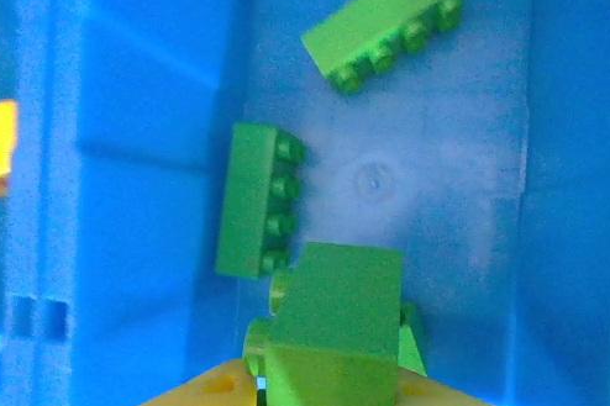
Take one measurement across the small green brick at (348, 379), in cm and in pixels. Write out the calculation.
True size ≈ 1.8 cm
Opposite edges: (266, 376), (395, 382)
Size in the image = √((395 − 266)² + (382 − 376)²) = 129 px
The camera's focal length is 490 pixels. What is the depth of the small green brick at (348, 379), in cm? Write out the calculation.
Depth = focal length × true size / size in the image = 490 × 1.8 / 129 = 6.8 cm
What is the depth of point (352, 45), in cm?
19.0
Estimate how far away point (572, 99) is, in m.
0.145
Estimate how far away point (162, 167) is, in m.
0.168
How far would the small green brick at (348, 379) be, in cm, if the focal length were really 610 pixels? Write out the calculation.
Depth = focal length × true size / size in the image = 610 × 1.8 / 129 = 8.5 cm
